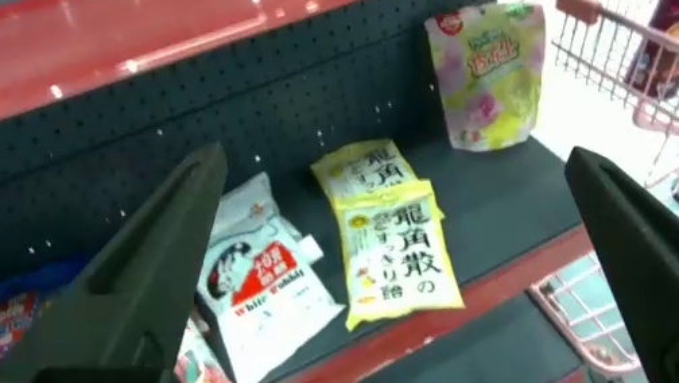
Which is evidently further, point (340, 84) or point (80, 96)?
point (340, 84)

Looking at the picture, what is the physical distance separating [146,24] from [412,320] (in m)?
0.40

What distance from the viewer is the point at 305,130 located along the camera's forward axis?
2.131ft

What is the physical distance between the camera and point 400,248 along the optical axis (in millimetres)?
533

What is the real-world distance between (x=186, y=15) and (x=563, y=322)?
0.86m

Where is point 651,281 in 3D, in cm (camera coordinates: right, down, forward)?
(6.2, 1.8, 8.5)

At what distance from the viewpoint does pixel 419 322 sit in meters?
0.49

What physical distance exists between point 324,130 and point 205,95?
181mm

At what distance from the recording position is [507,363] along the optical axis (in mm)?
815

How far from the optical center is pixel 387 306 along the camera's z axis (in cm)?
48.6

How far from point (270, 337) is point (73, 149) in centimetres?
32.0

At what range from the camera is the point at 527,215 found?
1.849 feet

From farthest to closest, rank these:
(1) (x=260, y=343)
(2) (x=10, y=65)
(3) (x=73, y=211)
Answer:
(3) (x=73, y=211) → (1) (x=260, y=343) → (2) (x=10, y=65)

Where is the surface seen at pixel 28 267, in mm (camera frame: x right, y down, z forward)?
(-409, 100, 609)

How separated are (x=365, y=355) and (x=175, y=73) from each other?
39.0cm

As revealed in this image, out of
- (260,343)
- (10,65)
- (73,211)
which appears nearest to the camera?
(10,65)

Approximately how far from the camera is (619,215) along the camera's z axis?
0.314 ft

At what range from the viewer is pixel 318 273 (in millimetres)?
554

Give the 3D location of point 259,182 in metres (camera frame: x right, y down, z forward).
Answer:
(-0.105, -0.011, 0.595)

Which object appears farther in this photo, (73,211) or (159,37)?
(73,211)

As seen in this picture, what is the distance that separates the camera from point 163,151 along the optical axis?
584 mm

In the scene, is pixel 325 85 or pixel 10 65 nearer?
pixel 10 65

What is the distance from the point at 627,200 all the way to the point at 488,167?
555mm
